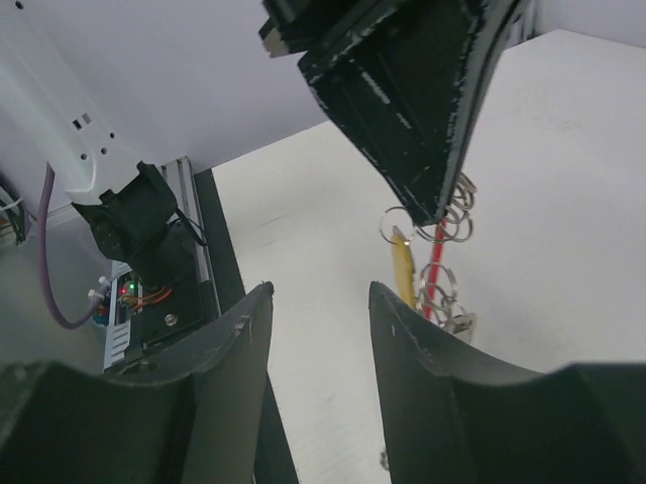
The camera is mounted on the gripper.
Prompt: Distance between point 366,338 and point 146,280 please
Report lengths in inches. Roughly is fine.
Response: 10

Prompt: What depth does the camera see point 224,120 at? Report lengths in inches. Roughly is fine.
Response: 28

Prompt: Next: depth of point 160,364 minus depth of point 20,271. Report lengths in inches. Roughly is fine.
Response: -20

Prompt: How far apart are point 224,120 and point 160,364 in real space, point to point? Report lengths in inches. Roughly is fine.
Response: 28

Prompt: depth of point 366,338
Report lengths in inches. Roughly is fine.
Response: 14

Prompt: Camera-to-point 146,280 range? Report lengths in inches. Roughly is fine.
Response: 18

